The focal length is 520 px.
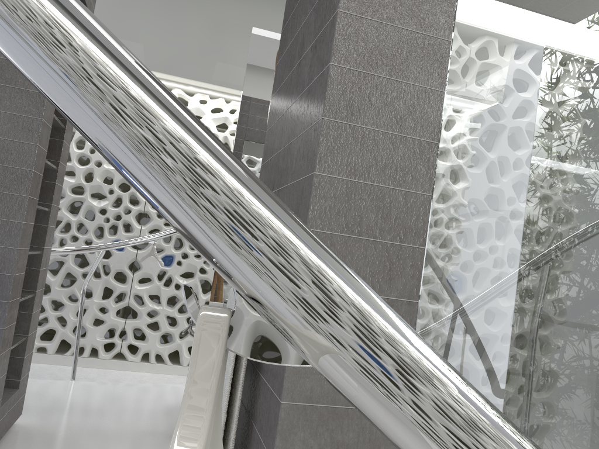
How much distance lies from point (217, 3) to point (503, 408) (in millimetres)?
5195

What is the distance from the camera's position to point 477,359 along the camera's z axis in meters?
1.31

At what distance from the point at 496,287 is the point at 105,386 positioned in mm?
3851

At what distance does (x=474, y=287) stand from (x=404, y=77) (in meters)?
0.56

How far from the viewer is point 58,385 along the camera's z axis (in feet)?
13.6

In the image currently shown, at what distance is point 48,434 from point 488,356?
9.43 ft

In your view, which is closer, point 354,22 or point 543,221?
point 354,22

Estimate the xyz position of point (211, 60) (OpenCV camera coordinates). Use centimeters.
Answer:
(-92, -172, 544)

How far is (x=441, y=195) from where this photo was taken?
1.30 metres

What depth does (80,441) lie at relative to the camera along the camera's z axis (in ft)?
10.2

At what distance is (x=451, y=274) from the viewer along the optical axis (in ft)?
4.27

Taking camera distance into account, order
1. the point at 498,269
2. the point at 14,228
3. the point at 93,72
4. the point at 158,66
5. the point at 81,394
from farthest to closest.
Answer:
1. the point at 158,66
2. the point at 81,394
3. the point at 14,228
4. the point at 498,269
5. the point at 93,72

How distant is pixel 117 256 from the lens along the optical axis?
551 cm

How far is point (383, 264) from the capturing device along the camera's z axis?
1254 millimetres

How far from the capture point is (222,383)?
1.03 feet

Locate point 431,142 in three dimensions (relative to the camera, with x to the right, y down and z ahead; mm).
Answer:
(330, -204, 1297)

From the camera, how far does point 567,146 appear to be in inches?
55.3

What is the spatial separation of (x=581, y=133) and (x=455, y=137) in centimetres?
39

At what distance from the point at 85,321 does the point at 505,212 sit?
16.5 ft

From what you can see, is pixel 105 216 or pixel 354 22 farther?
pixel 105 216

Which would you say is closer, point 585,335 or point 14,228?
point 585,335

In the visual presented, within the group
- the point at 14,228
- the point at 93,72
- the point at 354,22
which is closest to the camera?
the point at 93,72

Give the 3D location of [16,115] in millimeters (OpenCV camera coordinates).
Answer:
(-1425, -549, 2609)
